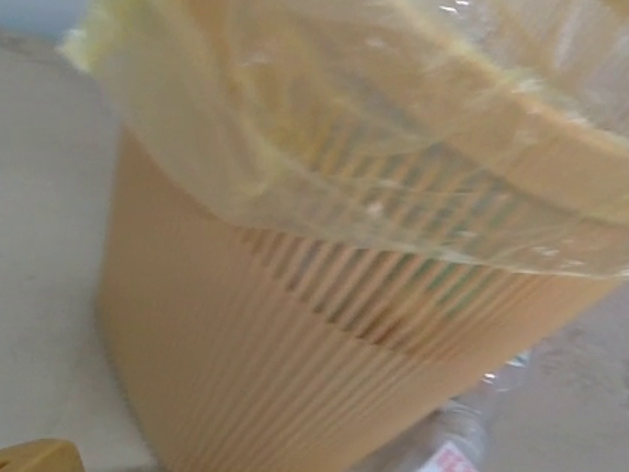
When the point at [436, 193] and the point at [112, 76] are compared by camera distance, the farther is the point at [112, 76].
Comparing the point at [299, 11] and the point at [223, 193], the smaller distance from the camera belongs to the point at [299, 11].
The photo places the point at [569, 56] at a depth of thirty-three centimetres.
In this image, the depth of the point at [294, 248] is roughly eighteen centimetres.
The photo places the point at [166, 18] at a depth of eighteen centimetres.
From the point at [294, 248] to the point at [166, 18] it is eight centimetres.
